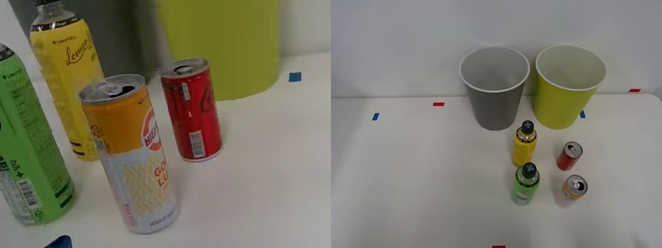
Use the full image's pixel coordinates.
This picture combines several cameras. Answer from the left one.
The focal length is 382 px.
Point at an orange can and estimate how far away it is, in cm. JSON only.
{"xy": [134, 155], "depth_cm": 29.9}
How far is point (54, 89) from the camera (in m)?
0.42
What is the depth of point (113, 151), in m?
0.29
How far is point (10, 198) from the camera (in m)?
0.36
